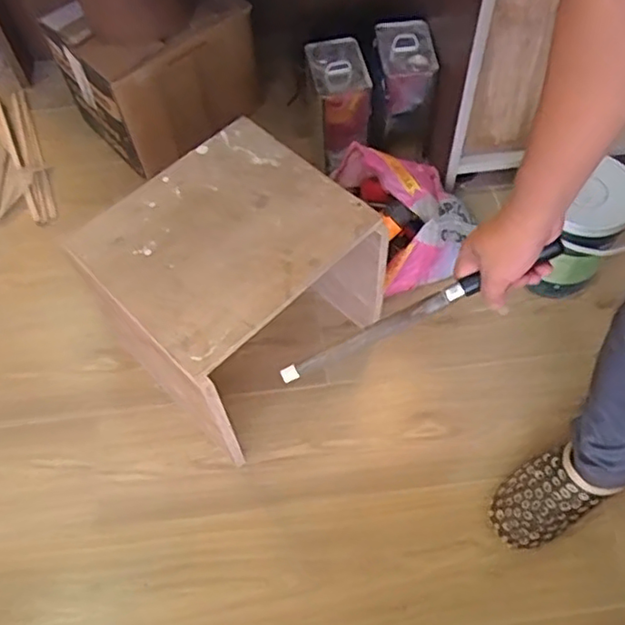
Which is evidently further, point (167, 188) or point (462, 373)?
point (462, 373)

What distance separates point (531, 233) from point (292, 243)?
0.368 metres

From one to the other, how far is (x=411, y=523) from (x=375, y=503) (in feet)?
0.202

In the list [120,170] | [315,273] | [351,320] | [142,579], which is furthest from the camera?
[120,170]

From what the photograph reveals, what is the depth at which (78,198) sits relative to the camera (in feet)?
4.278

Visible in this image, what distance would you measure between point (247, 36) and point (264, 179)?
1.734ft

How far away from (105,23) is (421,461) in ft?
2.954

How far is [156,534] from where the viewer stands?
957 mm

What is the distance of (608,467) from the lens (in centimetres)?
87.3

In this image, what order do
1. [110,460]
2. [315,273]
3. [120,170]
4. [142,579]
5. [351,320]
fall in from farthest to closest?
1. [120,170]
2. [351,320]
3. [110,460]
4. [142,579]
5. [315,273]

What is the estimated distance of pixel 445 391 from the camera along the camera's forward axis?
1060 millimetres

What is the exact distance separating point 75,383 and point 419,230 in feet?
2.186

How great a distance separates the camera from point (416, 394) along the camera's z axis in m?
1.054

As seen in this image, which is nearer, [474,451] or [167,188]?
[167,188]

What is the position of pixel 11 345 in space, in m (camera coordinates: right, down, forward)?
(-0.549, 0.060, 1.122)

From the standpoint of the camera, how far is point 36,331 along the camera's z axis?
44.89 inches

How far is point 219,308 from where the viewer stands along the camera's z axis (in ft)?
2.629

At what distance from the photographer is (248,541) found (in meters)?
0.952

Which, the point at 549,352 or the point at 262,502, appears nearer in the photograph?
the point at 262,502

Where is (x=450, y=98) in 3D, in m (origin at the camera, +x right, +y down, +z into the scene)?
(0.245, -0.381, 1.095)

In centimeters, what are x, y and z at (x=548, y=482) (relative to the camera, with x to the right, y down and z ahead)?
(35.7, 25.8, 93.1)

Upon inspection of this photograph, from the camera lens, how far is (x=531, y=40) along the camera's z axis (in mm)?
1075

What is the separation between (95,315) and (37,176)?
14.81 inches
